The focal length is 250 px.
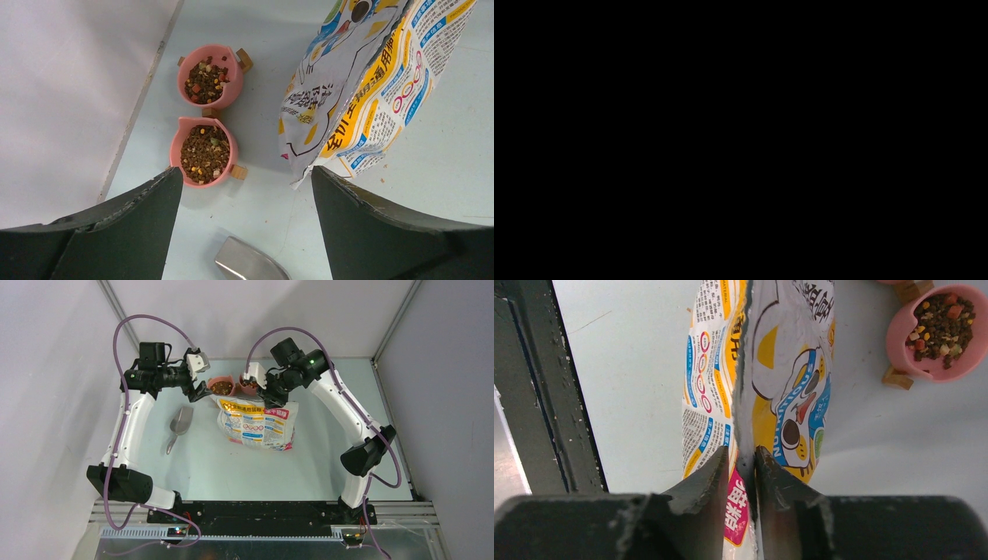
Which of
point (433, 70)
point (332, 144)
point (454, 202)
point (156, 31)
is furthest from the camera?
point (156, 31)

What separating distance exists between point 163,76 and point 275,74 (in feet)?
0.877

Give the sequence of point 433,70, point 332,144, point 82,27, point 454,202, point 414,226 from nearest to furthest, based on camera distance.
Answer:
point 414,226 → point 332,144 → point 433,70 → point 454,202 → point 82,27

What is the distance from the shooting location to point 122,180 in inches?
22.01

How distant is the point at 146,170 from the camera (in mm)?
543

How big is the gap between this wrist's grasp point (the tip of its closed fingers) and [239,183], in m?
0.330

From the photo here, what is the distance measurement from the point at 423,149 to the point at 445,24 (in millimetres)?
202

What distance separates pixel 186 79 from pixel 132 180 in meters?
0.251

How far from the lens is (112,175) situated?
573mm

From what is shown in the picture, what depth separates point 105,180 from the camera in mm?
578

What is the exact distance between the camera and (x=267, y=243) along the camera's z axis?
1.430ft

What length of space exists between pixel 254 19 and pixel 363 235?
1.761 feet

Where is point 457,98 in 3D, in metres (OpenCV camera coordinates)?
(0.329, -0.066, 0.392)

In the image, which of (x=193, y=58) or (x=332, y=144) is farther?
(x=193, y=58)

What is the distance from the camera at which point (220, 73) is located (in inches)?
19.36

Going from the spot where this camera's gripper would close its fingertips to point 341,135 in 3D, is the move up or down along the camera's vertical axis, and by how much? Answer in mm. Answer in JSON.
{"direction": "up", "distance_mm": 24}

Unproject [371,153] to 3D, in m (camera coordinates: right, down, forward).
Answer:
(0.138, 0.015, 0.281)

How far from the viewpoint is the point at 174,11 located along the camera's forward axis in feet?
2.013

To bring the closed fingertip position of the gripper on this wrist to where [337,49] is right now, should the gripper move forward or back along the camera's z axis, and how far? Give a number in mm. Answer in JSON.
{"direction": "forward", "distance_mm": 86}

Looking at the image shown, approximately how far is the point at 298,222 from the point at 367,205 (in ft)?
1.193

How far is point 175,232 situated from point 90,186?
0.228 metres

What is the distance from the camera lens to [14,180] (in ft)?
1.366

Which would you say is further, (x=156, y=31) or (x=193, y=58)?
(x=156, y=31)

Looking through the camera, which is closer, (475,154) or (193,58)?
(475,154)

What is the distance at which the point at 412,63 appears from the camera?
250 mm

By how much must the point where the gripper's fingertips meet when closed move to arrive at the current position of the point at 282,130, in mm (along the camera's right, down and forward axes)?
(36, -29, 112)

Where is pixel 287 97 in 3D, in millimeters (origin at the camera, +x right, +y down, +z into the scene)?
(50, -54, 317)
